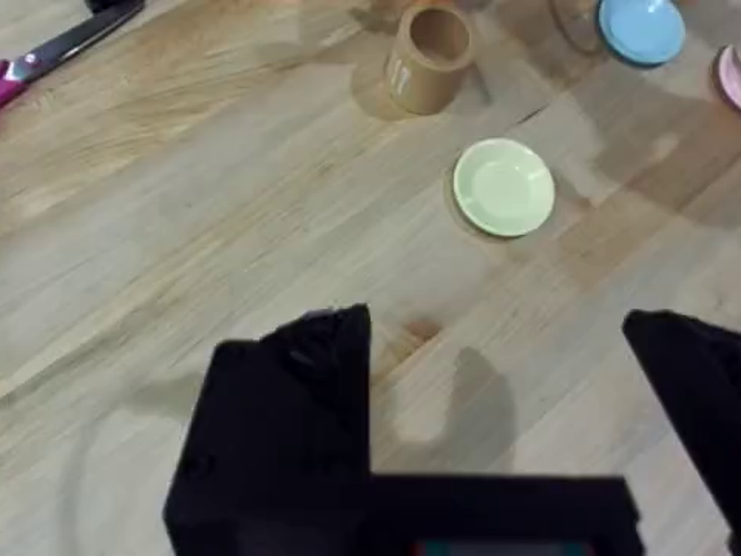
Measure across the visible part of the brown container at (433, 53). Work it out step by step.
Physical span ≈ 5.3 cm
Opposite edges: (394, 45), (464, 69)
Span in the image = √((464 - 394)² + (69 - 45)²) = 74 px
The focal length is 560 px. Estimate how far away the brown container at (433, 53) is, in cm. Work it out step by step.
Distance = focal length · physical span / span in the image = 560 · 5.3 / 74 = 40.1 cm
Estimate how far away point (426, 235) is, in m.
0.417
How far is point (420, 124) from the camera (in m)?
0.439
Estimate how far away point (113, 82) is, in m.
0.407
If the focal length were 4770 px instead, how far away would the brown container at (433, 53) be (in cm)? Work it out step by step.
Distance = focal length · physical span / span in the image = 4770 · 5.3 / 74 = 341.6 cm
